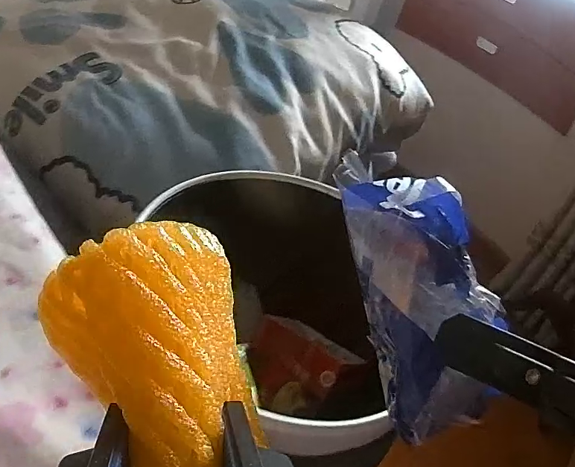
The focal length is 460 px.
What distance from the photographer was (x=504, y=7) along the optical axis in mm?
1229

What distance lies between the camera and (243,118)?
43.8 centimetres

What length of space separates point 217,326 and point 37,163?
1.203 feet

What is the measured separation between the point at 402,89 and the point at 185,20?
30.1 cm

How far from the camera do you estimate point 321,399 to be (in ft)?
1.022

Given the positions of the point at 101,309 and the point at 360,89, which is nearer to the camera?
the point at 101,309

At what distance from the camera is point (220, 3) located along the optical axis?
568 mm

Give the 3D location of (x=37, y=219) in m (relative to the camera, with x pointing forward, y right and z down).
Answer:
(0.267, -0.160, -0.013)

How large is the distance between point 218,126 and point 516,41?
126.4 cm

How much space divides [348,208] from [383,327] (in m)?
0.048

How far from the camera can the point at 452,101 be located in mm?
1477

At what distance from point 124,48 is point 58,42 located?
0.082m

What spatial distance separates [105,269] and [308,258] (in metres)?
0.275

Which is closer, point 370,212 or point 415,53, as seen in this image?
point 370,212

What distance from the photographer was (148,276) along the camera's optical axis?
0.105 metres

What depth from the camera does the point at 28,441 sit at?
0.154m

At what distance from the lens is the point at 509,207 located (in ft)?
4.720

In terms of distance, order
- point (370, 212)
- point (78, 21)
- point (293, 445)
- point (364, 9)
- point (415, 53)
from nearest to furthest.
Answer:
point (370, 212), point (293, 445), point (78, 21), point (364, 9), point (415, 53)

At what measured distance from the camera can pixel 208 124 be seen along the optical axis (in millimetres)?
427

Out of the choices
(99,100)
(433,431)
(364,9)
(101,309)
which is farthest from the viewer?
(364,9)

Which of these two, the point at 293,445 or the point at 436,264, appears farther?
the point at 293,445

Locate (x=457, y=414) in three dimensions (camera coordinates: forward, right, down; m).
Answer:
(0.150, 0.065, 0.061)

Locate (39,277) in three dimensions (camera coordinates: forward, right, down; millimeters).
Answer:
(224, -134, 22)
